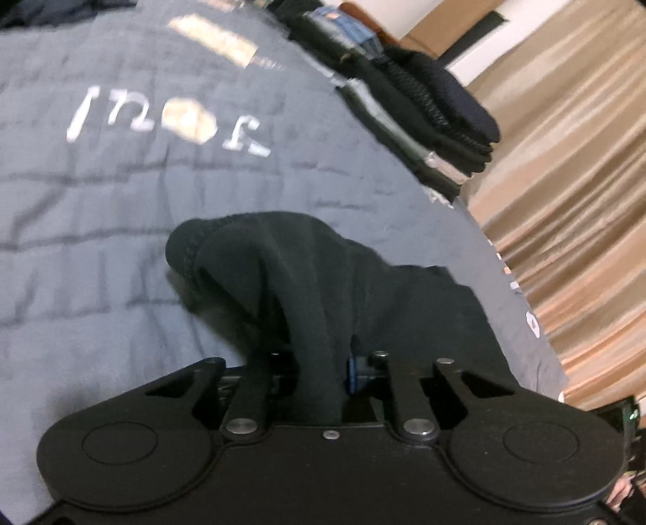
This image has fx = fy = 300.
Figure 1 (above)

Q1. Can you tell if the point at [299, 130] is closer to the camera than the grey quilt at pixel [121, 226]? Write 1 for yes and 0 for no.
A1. 0

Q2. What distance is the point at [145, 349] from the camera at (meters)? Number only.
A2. 0.114

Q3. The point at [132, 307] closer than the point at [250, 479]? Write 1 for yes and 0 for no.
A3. 0

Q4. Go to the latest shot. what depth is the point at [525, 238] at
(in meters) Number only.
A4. 1.234

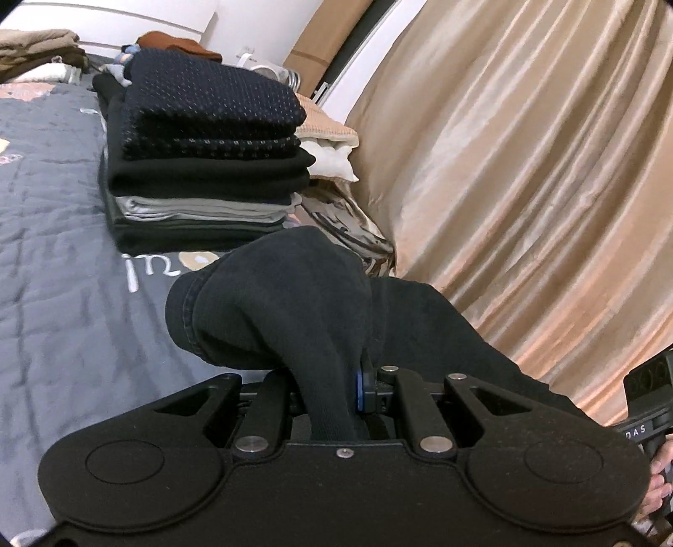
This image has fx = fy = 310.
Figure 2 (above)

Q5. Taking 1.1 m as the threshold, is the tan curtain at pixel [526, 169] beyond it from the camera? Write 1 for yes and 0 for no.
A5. 0

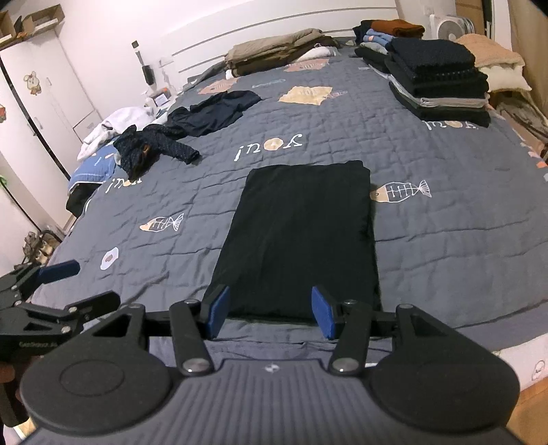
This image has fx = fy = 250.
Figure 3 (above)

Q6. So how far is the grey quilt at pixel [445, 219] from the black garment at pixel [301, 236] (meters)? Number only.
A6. 0.271

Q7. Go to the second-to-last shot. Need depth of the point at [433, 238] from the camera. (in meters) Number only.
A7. 1.108

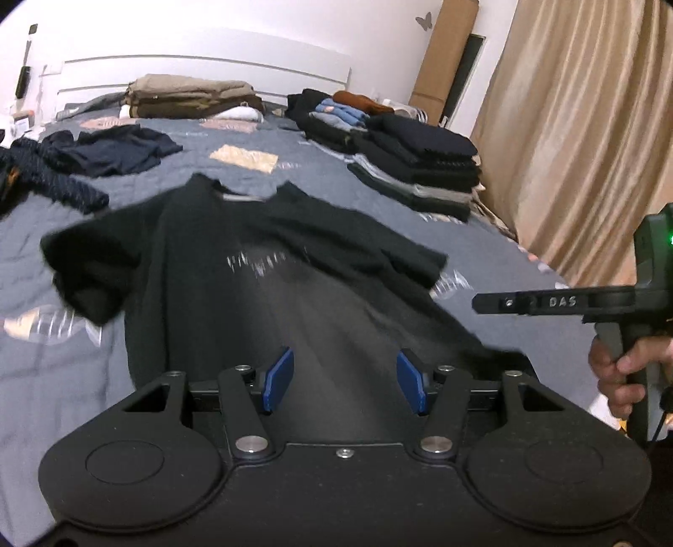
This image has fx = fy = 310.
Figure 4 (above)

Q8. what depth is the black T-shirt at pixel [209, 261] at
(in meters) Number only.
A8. 0.340

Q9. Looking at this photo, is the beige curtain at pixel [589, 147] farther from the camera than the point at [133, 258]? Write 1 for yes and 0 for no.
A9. 1

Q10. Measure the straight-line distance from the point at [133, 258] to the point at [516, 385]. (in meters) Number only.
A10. 0.345

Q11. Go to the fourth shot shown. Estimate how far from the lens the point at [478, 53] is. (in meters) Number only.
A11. 1.523

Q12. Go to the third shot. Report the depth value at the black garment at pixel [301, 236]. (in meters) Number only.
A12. 0.428

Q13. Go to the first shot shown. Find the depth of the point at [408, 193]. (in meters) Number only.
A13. 0.485

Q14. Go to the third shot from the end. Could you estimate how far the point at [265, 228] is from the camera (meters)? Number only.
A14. 0.450

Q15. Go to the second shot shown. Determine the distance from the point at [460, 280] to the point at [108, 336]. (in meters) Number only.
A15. 1.042

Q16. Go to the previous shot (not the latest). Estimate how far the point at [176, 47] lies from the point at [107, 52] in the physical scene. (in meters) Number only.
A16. 0.782

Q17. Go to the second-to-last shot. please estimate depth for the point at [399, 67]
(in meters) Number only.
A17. 0.667

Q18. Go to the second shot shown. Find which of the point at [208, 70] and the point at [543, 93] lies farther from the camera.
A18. point at [543, 93]

